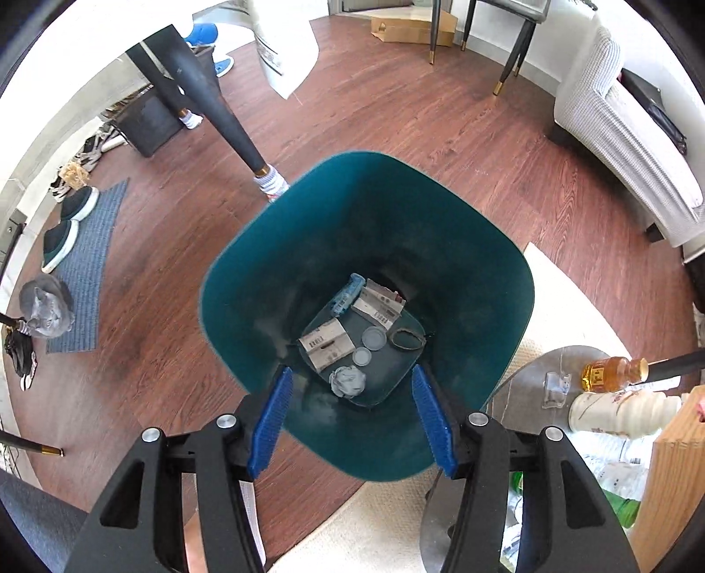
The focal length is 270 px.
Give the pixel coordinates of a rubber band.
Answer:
(407,340)

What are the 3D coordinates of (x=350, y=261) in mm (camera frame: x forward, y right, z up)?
(405, -3, 54)

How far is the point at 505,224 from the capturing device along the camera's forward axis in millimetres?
521

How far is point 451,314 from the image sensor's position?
357 millimetres

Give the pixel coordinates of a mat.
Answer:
[83, 264]

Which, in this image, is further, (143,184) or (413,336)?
(143,184)

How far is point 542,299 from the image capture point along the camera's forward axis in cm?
46.6

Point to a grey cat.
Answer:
(46, 306)

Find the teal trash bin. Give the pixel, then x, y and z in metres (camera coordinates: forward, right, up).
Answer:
[366,207], at (0.298, 0.017, 0.102)

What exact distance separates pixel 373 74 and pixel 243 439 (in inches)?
41.39

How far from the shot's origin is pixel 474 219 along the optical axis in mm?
209

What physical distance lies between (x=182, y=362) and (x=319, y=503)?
0.368 metres

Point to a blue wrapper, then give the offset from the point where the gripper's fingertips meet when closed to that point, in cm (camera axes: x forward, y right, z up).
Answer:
(348, 294), offset (29.5, -0.6, 4.1)

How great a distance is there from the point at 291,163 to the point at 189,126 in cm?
46.5

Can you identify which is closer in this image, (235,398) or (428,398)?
(428,398)

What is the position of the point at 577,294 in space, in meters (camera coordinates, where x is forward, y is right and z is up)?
(0.468, 0.527, 0.007)

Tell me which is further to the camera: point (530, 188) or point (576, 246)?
point (530, 188)

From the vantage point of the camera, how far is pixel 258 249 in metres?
0.228

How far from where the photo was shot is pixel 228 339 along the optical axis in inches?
7.96

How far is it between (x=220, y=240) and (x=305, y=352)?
30.3 cm

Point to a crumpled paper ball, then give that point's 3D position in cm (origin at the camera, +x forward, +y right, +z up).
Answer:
[348,381], at (40.0, -0.5, -12.8)

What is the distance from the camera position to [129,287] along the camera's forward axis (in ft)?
1.617

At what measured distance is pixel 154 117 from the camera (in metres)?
0.524
